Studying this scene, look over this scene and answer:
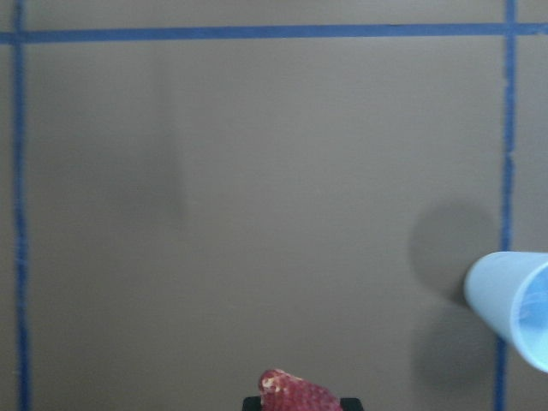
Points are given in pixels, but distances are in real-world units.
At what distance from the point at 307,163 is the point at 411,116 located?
93 mm

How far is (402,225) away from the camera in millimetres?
331

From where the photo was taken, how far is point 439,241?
332 millimetres

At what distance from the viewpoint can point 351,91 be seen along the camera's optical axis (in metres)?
0.325

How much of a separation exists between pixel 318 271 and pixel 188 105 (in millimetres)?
171

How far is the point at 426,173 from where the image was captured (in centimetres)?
33.0

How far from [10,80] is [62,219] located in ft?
0.386

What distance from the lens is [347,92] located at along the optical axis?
12.80 inches

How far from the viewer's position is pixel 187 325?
0.329 meters

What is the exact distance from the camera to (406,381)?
336 mm

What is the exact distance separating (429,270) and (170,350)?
225 mm

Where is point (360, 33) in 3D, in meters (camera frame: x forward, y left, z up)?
(0.323, -0.070, 0.141)

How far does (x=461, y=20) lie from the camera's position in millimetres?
325

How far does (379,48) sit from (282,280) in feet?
0.675

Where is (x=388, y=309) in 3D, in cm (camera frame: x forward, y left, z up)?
(33.3, -9.5, -8.5)

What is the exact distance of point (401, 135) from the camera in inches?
12.91

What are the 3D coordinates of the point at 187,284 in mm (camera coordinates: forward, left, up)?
(327, 72, -63)

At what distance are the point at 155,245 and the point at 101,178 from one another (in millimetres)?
69
